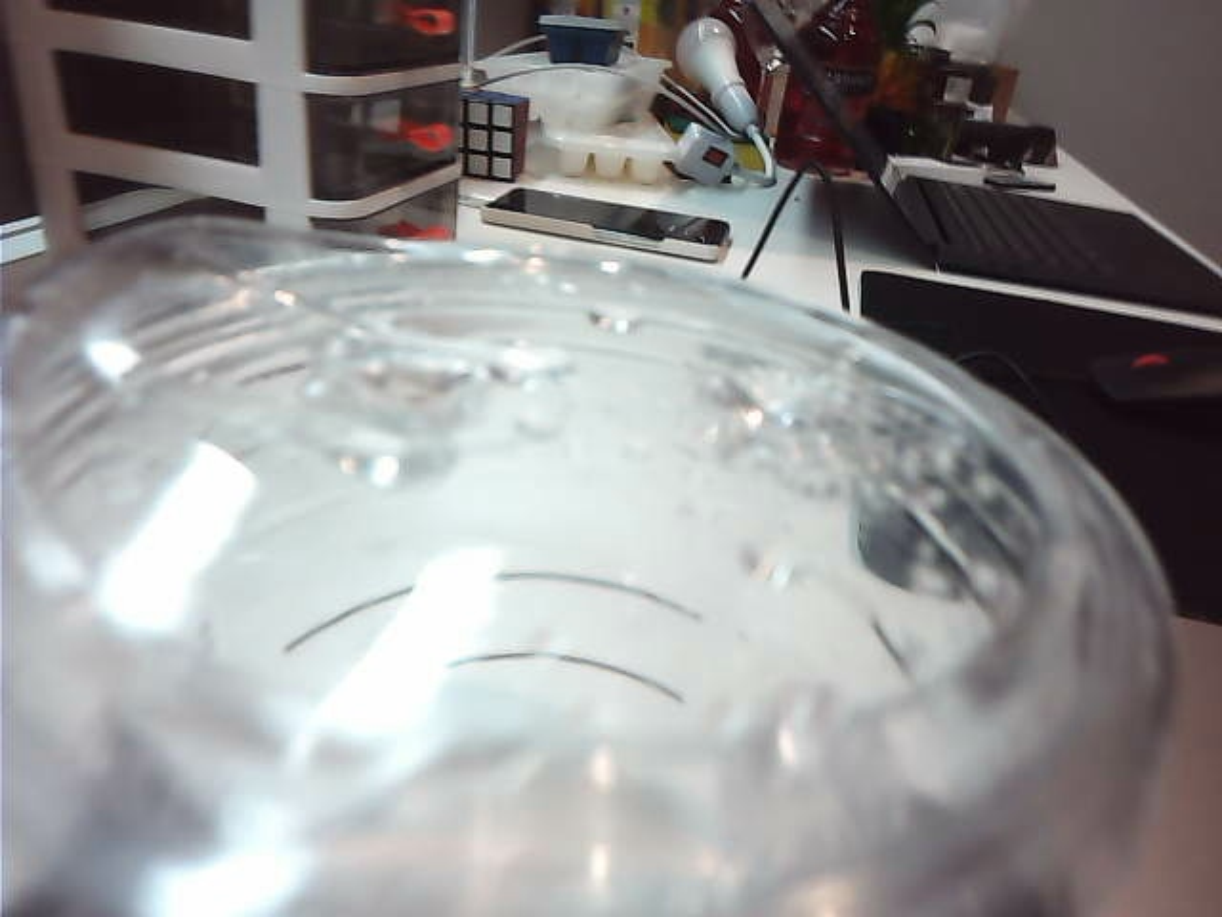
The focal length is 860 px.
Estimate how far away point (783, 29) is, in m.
0.56
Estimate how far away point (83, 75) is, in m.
0.37
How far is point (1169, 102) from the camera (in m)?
1.78
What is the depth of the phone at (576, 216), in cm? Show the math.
Actual size ≈ 16.3 cm
Edges: (489, 202), (728, 242)
Apparent size = √((728 - 489)² + (242 - 202)²) = 242 px
Distance = focal length · actual size / apparent size = 860 · 16.3 / 242 = 57.9 cm
